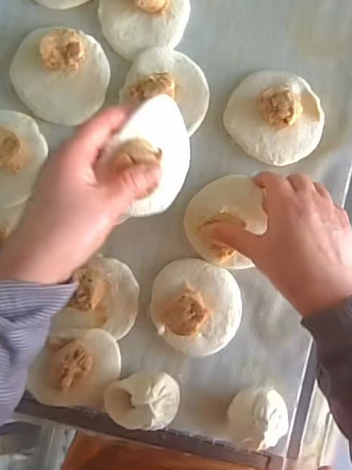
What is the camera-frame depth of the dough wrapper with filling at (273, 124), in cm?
46.6
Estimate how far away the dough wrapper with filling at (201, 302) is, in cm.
46.2
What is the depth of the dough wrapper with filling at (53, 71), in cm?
46.4
